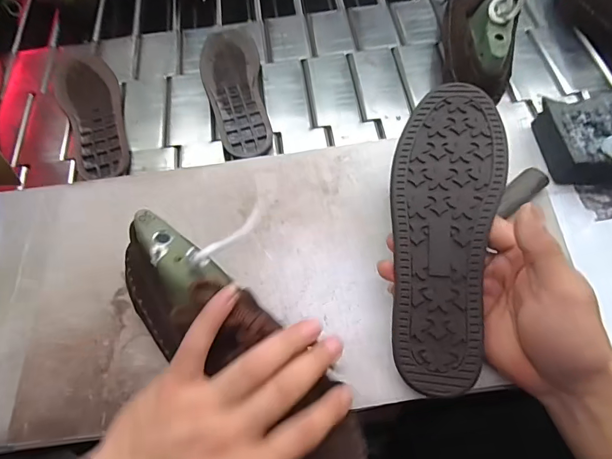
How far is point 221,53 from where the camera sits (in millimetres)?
562

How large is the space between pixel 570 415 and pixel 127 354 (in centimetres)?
33.5

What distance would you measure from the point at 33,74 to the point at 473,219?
620 mm

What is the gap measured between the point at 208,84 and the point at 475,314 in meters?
0.43

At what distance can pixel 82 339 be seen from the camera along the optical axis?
1.089 ft

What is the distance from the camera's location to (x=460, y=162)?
323mm

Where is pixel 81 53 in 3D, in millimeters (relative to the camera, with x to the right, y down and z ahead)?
(-337, -264, 578)

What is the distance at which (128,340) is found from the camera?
0.34m

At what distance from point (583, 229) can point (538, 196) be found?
1.85 inches

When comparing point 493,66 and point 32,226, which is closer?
point 32,226

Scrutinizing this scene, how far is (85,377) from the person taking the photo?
1.050 ft

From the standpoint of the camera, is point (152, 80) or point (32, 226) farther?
point (152, 80)

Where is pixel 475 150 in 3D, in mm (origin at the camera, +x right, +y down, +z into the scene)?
(133, -63, 325)

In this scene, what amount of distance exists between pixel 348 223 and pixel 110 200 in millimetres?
239

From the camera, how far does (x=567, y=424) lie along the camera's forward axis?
28.9cm

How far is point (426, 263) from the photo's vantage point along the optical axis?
309 millimetres

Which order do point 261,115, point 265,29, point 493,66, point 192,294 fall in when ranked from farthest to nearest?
point 265,29 → point 261,115 → point 493,66 → point 192,294

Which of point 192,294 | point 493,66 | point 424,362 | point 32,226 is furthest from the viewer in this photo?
point 493,66

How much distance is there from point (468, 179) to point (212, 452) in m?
0.26

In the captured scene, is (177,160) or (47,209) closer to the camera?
(47,209)

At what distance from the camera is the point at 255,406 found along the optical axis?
23.6 centimetres

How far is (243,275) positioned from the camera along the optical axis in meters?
0.36

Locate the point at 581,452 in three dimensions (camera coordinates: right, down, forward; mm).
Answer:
(187, 153, 286)
